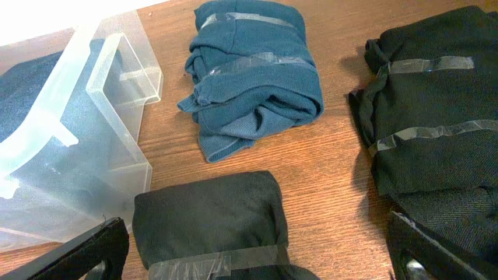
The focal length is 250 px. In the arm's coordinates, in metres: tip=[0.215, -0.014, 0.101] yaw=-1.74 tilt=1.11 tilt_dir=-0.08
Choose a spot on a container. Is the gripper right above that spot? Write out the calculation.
Container: pixel (94, 181)
Going straight down, the gripper lands at: (268, 272)
Offset right in the picture ≈ -0.121 m
Offset up in the picture ≈ 0.056 m
Picture right, in the arm's axes = (cos(yaw), sin(yaw)) = (cos(-1.74), sin(-1.74)) = (-0.168, -0.986)
Picture up, in the arm's axes = (-sin(yaw), cos(yaw)) = (0.986, -0.168)
Move = offset right × picture right + offset up × picture up = -0.121 × (-0.168, -0.986) + 0.056 × (0.986, -0.168) = (0.076, 0.110) m
New position = tip + move = (0.215, -0.014) + (0.076, 0.110) = (0.291, 0.096) m
Distance to move = √(0.076² + 0.110²) = 0.134 m
Lined up (within 0.02 m)? 0.134 ≥ 0.02, so no
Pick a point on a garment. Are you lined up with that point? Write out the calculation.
Garment: pixel (254, 98)
Going straight down, the gripper lands at: (268, 272)
Offset right in the picture ≈ -0.004 m
Offset up in the picture ≈ 0.135 m
Picture right, in the arm's axes = (cos(yaw), sin(yaw)) = (cos(-1.74), sin(-1.74)) = (-0.168, -0.986)
Picture up, in the arm's axes = (-sin(yaw), cos(yaw)) = (0.986, -0.168)
Move = offset right × picture right + offset up × picture up = -0.004 × (-0.168, -0.986) + 0.135 × (0.986, -0.168) = (0.134, -0.019) m
New position = tip + move = (0.215, -0.014) + (0.134, -0.019) = (0.349, -0.033) m
Distance to move = √(0.134² + (-0.019)²) = 0.135 m
Lined up (within 0.02 m)? 0.135 ≥ 0.02, so no
